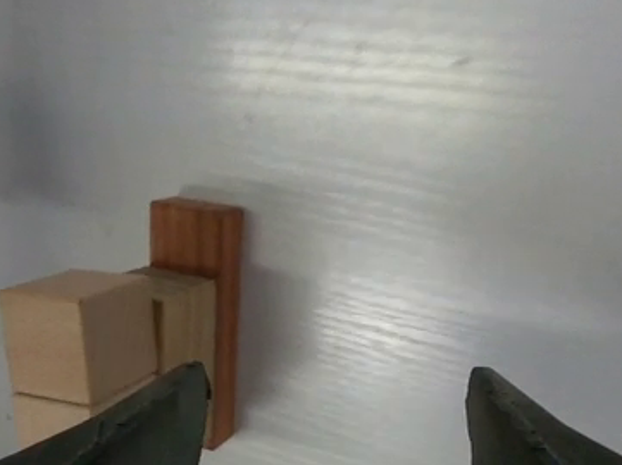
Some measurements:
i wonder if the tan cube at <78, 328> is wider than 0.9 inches yes
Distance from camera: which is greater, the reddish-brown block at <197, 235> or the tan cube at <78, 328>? the reddish-brown block
